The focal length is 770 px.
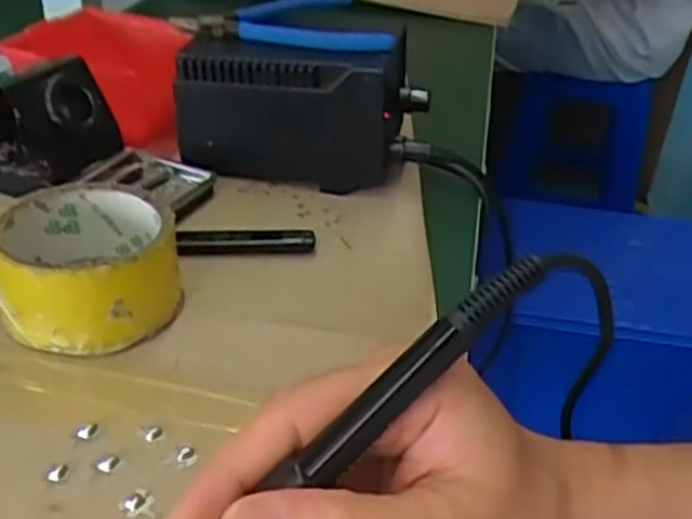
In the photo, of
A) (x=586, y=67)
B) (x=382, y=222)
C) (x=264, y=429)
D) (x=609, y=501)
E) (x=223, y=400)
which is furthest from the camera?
(x=586, y=67)

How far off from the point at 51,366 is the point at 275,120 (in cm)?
21.4

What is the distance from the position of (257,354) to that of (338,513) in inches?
6.92

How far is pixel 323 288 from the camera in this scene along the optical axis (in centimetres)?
43.3

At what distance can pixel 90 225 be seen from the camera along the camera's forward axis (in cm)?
42.2

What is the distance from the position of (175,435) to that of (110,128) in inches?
9.77

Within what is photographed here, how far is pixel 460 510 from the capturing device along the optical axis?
21.9 centimetres

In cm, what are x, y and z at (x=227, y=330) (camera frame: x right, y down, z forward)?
(-6.0, 3.6, 39.2)

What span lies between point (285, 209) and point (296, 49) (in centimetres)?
10.5

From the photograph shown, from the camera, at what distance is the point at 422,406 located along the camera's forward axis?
230 mm

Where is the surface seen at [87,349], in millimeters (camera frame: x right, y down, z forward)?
(-121, 42, 365)

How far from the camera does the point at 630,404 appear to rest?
1309 millimetres

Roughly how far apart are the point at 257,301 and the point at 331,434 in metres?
0.197

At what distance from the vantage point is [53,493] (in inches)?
11.85

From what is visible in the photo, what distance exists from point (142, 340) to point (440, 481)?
7.85 inches

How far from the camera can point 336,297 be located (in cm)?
42.4

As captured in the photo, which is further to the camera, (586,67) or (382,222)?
(586,67)

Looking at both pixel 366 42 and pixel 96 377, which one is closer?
pixel 96 377

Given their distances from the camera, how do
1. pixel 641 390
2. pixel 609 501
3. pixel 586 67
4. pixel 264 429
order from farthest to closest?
pixel 586 67 > pixel 641 390 > pixel 609 501 > pixel 264 429

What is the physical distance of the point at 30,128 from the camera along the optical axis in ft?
1.517

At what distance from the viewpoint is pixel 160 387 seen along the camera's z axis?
351 mm

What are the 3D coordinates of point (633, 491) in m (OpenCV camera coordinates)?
(0.102, 0.082, 0.266)
